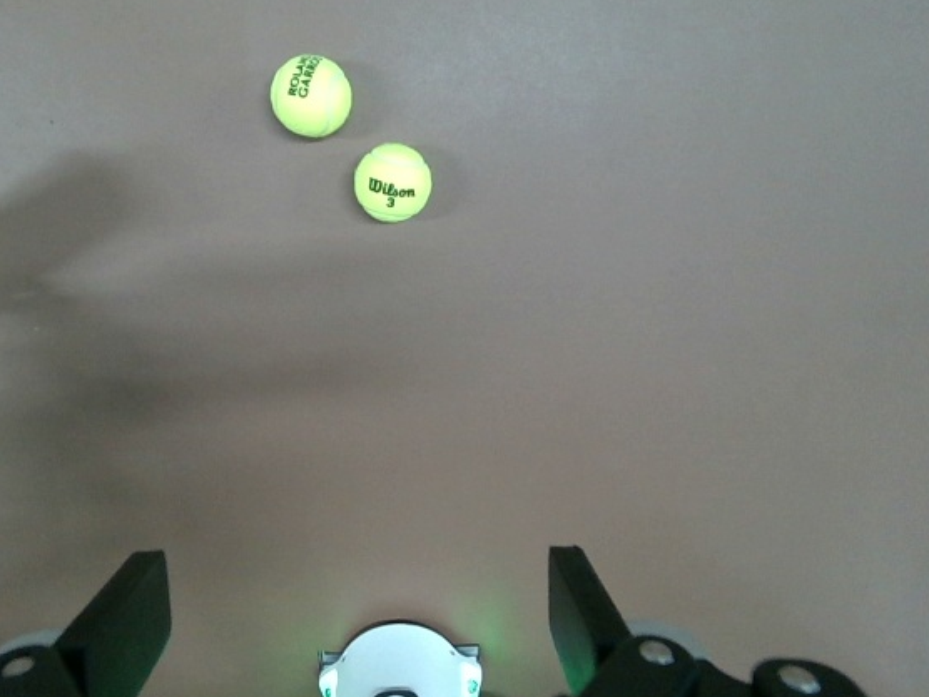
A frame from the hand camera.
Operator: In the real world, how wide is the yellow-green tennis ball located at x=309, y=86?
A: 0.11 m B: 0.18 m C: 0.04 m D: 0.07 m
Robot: D
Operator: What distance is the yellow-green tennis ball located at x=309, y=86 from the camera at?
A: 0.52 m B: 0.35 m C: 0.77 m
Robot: A
